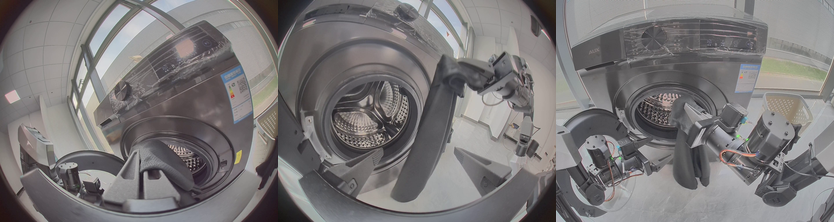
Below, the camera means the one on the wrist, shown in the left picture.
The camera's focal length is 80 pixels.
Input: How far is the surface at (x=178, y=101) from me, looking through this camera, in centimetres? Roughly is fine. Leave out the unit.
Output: 15
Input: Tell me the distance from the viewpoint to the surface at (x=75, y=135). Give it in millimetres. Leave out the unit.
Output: 2685
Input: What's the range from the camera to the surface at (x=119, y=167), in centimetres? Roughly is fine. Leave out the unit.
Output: 29
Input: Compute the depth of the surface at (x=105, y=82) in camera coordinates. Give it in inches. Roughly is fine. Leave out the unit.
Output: 51
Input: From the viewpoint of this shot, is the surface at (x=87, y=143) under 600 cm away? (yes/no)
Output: yes
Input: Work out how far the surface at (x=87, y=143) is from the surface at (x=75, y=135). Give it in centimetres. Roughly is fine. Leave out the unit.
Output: 69
